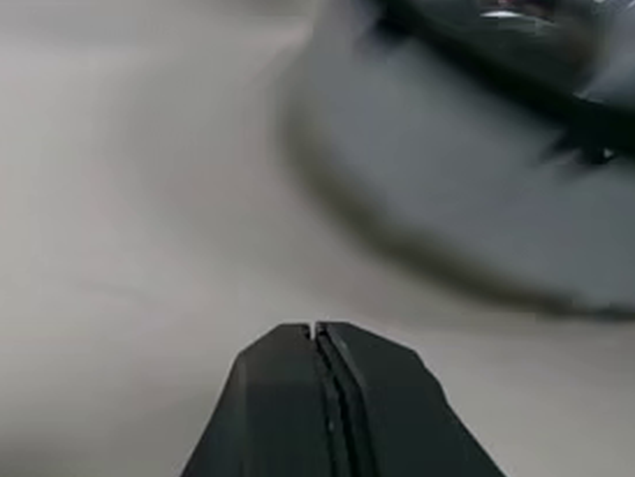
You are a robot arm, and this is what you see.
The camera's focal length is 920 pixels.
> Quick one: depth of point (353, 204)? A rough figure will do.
About 7 in from the camera.
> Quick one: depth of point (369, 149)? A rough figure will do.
About 6 in from the camera.
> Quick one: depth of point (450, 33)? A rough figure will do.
About 6 in from the camera.
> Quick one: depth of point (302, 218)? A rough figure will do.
About 7 in from the camera.
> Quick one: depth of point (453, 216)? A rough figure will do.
About 6 in from the camera.
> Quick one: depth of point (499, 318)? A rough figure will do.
About 6 in from the camera.
